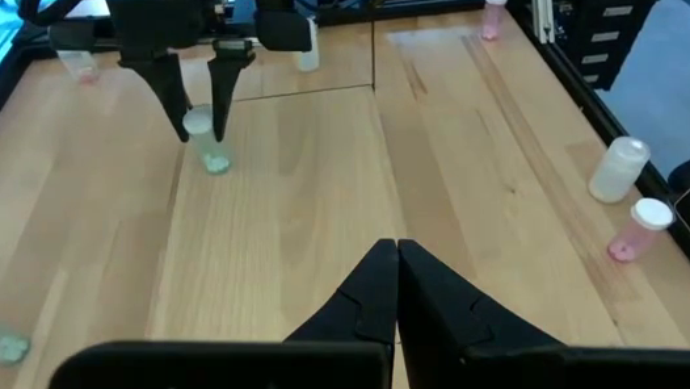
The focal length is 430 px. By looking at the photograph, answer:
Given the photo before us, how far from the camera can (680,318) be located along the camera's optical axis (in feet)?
1.090

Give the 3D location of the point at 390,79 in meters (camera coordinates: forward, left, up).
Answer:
(0.548, -0.059, 0.149)

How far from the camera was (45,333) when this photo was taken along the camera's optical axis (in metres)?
0.361

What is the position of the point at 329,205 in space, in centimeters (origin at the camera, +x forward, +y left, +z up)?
(36.9, 1.3, -0.9)

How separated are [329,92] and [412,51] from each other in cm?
18.6

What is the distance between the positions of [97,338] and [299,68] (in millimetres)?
388

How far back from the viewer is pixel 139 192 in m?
0.452

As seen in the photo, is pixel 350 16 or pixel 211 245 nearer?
pixel 211 245

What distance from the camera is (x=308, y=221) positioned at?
14.15 inches

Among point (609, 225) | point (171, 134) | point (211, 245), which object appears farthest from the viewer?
point (171, 134)

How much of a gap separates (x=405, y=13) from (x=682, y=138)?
151.5 centimetres

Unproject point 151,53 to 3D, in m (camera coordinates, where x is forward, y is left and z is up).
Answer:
(0.314, 0.143, 0.104)

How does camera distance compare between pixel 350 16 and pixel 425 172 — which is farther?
pixel 350 16

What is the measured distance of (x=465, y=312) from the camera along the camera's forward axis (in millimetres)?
66

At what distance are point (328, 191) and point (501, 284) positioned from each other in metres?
0.170

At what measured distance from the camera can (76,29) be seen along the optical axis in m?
0.307

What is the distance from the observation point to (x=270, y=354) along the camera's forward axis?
1.40 inches

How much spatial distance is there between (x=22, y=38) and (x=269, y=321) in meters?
0.616

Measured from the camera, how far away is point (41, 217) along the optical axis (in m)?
0.440

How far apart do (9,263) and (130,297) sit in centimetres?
13.4

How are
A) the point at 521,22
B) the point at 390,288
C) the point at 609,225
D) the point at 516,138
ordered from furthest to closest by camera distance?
the point at 521,22
the point at 516,138
the point at 609,225
the point at 390,288

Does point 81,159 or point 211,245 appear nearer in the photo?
point 211,245

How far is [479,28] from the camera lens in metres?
0.616
